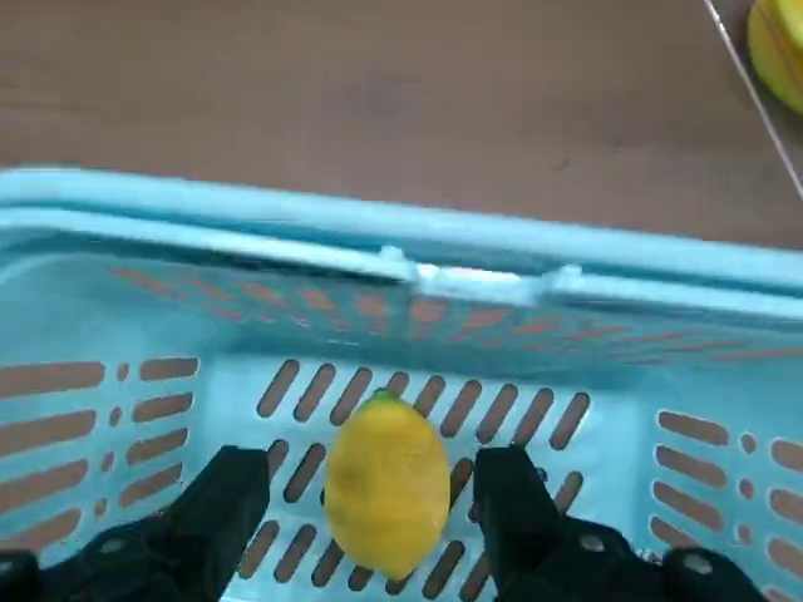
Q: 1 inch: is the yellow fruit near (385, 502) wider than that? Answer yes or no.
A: Yes.
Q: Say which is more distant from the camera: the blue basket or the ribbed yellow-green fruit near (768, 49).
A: The ribbed yellow-green fruit is the farther one.
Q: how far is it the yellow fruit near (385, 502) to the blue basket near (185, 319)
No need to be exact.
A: ~5 inches
